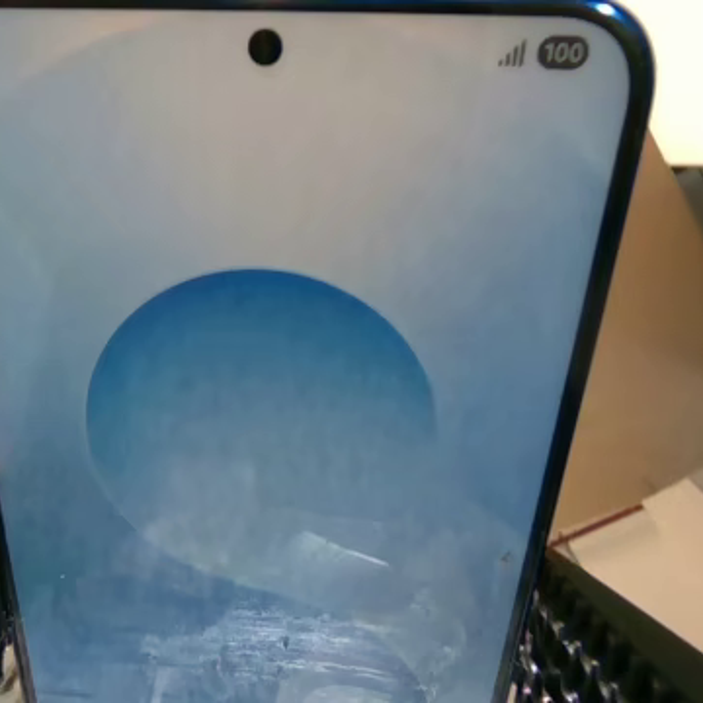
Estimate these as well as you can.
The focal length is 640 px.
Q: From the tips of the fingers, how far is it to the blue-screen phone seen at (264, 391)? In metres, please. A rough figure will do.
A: Right now, the blue-screen phone seen at (264, 391) is 0.03 m from the gripper tips.
